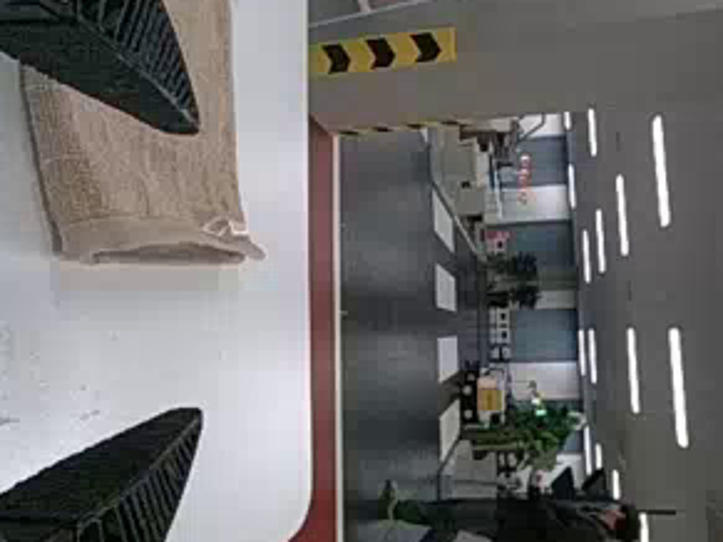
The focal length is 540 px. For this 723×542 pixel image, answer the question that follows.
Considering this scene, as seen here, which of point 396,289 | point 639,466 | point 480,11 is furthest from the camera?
point 639,466

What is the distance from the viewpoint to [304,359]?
514 mm

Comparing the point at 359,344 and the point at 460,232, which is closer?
the point at 359,344

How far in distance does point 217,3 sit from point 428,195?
6.31 m

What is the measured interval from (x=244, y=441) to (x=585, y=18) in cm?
211.2

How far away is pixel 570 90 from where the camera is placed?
8.039 ft

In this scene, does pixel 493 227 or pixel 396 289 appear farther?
pixel 493 227

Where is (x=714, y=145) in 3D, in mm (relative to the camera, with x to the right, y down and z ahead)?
(3047, -1086, 4350)

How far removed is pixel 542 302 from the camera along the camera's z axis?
34.141 ft

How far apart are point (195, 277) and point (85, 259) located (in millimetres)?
92

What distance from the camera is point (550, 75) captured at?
233.1 cm

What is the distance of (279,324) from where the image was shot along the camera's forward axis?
47.0cm

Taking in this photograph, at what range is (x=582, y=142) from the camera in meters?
9.52

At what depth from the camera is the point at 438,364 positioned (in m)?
6.62

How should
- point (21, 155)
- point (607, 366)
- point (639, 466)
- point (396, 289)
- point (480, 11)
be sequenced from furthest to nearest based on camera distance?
point (607, 366) > point (639, 466) > point (396, 289) > point (480, 11) > point (21, 155)

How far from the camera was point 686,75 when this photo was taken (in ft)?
7.48

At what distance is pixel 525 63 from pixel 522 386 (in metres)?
9.21

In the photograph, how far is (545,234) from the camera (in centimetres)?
1046.6

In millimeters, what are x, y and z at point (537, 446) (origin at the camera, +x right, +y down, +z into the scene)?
(2845, 2825, 8438)

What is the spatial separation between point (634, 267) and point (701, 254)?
306.1 centimetres

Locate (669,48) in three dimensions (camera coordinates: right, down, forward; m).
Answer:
(1.261, -0.912, 2.077)

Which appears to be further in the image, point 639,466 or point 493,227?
point 493,227

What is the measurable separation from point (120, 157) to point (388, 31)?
2.13 m
